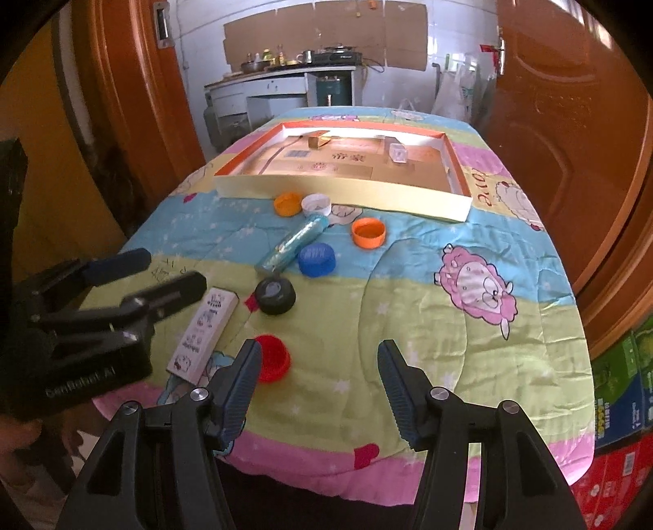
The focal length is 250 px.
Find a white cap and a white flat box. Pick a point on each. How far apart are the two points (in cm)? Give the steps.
White cap: at (316, 204), depth ~ 25.2 cm
White flat box: at (204, 334), depth ~ 16.4 cm
Difference in the image plane ~ 14.1 cm
Depth difference = 25.2 - 16.4 = 8.8 cm
Distance = sqrt(difference in the image plane**2 + depth difference**2) = sqrt(14.1**2 + 8.8**2) = 16.6 cm
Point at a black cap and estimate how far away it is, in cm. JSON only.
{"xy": [276, 296], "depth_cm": 17.9}
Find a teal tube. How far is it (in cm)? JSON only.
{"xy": [294, 244], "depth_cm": 21.4}
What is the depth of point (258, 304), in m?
0.182
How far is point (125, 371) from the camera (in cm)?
6.9
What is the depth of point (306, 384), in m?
0.147
